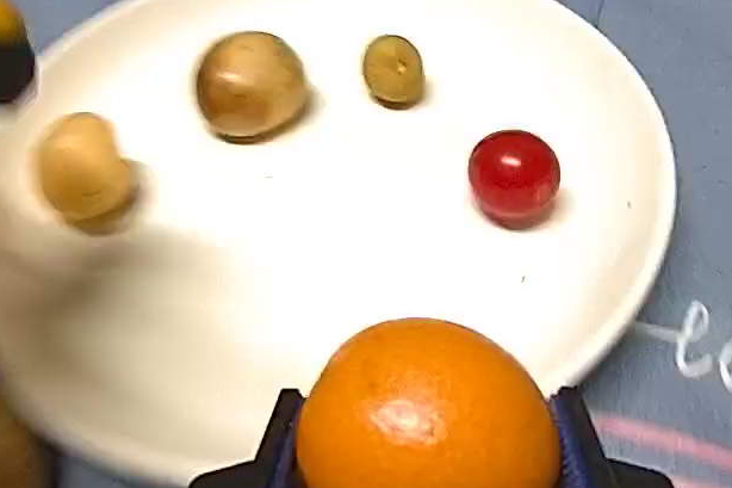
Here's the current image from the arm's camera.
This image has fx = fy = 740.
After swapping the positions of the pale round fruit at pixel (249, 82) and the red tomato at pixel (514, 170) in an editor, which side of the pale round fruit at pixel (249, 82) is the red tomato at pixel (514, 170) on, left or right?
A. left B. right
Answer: A
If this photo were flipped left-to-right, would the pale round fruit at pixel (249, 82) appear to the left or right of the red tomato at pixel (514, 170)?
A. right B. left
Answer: A
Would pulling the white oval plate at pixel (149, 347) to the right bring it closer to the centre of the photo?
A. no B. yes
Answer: B
